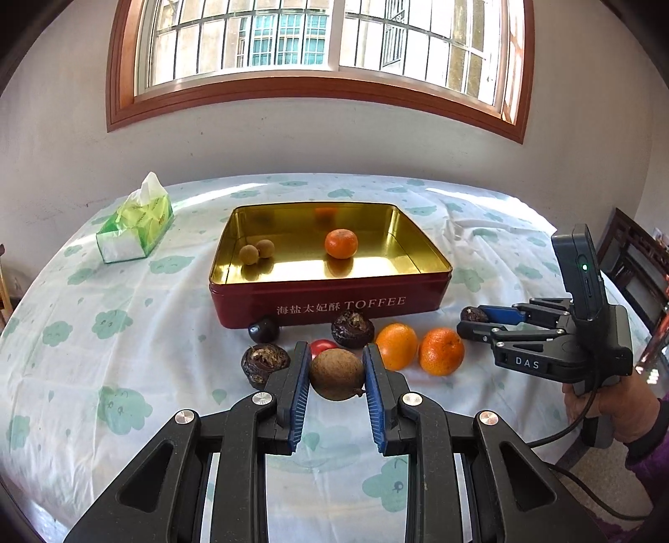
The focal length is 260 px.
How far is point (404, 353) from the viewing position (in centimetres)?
19.1

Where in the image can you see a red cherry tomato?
(323, 345)

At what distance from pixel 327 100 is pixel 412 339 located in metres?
0.718

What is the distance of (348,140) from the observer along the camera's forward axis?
0.701 m

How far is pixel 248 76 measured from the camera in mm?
554

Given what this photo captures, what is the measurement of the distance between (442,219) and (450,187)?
35.7 centimetres

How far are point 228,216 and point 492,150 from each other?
3.100 feet

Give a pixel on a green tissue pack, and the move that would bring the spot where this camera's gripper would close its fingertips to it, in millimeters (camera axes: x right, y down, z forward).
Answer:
[135,228], offset (-284, -112, 147)

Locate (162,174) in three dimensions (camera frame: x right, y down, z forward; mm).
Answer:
(-566, -352, 642)

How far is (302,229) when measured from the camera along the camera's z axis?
1.220 feet

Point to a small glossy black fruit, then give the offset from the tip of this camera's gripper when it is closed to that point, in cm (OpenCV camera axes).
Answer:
[264, 329], offset (-6.0, 0.4, 7.6)

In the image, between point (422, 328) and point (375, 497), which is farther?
point (422, 328)

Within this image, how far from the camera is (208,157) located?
653mm

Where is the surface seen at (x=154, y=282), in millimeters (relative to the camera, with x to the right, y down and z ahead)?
(-228, -1, 265)

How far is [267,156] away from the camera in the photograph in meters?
0.692

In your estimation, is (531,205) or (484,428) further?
(531,205)

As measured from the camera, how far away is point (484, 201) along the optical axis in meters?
0.637

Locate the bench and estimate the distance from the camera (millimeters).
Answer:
(125, 293), 243 millimeters

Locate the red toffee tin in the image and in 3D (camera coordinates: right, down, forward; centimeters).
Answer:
[330,302], at (-0.5, 1.7, 22.8)

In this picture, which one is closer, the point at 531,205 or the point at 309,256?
the point at 309,256

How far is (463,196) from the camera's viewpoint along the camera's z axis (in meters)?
0.632

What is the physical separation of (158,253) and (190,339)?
19.1 centimetres

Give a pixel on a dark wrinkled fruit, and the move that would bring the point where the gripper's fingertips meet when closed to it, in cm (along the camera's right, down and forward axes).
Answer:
(264,363), offset (-5.2, 2.4, 4.6)
